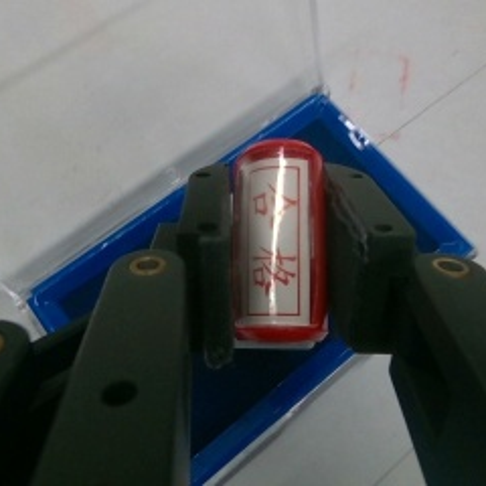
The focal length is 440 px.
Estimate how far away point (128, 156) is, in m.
0.180
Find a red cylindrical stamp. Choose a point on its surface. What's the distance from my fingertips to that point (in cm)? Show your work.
Where the fingertips would meet: at (264, 224), depth: about 10.8 cm
Red cylindrical stamp: at (278, 205), depth: about 10.4 cm
Forward = object depth - fingertip depth = 10.4 - 10.8 = -0.4 cm
Right of the fingertips: about 0.3 cm
Down from the fingertips: about -0.4 cm
Distance = sqrt(forward^2 + right^2 + down^2) = sqrt((-0.4)^2 + 0.3^2 + (-0.4)^2) = 0.6 cm
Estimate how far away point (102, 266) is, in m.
0.152
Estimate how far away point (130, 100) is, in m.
0.188
